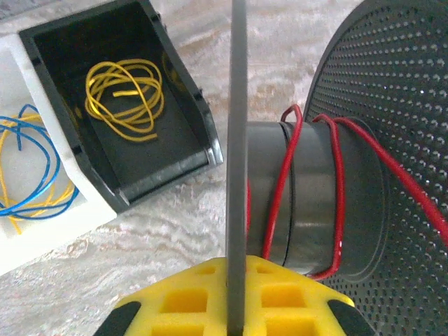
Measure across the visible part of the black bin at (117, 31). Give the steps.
True size ≈ 11.9 cm
Edges: (60, 126), (185, 69)
Size in the image = √((185 - 60)² + (126 - 69)²) = 137 px
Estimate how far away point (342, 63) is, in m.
0.146
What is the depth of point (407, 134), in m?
0.097
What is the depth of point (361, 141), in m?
0.122
